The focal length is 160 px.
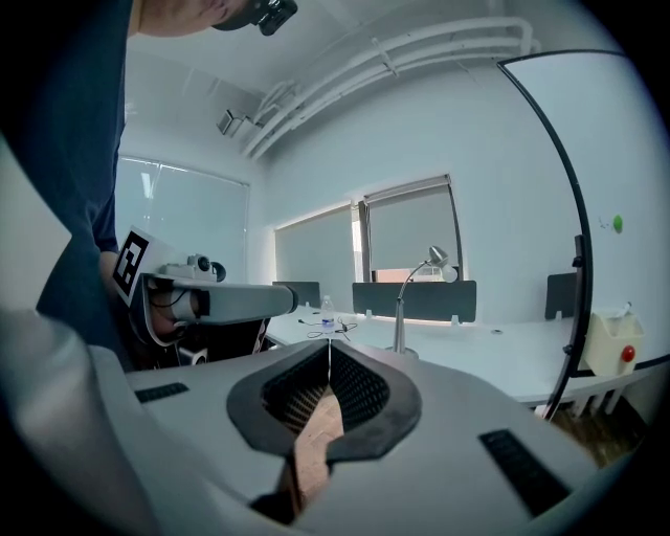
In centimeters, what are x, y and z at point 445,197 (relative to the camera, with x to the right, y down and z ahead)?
(83.2, -50.4, 98.4)

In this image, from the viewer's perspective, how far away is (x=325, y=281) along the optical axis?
1633 mm

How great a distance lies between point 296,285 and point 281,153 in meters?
1.905

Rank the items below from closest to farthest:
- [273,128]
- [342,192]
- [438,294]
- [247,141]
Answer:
[438,294]
[342,192]
[273,128]
[247,141]

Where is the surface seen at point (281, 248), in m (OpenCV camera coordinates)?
(-0.724, -0.224, 2.103)

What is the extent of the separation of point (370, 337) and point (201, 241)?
6.539ft

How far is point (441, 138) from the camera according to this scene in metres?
0.816

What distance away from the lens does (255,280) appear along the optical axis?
200.8cm

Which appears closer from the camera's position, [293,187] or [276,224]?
[293,187]

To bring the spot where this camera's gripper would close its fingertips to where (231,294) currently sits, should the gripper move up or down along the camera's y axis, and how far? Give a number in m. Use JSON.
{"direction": "up", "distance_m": 0.032}

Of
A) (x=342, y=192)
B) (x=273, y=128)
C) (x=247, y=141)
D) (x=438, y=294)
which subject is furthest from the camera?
(x=247, y=141)

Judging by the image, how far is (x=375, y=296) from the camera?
106.5cm

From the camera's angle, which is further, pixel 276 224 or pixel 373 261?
pixel 276 224

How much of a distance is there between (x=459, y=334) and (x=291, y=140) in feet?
8.811

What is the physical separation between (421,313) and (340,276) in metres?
0.816

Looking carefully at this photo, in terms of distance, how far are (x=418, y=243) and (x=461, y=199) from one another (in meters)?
0.442

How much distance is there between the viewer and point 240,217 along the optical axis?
186.1 centimetres

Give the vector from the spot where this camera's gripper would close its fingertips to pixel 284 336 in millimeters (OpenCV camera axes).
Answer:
(-260, 334, 683)

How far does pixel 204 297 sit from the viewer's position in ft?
0.289

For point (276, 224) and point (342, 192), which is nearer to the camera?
point (342, 192)

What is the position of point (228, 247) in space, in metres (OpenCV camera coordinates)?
(-1.312, -0.217, 1.761)

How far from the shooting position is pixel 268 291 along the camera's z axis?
11.5cm

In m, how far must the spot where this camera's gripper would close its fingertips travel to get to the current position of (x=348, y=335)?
0.767

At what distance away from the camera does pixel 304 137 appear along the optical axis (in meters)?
1.676

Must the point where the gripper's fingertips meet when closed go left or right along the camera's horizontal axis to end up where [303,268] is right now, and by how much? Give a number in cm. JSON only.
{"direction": "left", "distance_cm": 35.4}

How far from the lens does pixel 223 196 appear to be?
168.8 centimetres

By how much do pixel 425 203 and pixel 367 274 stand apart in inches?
29.97
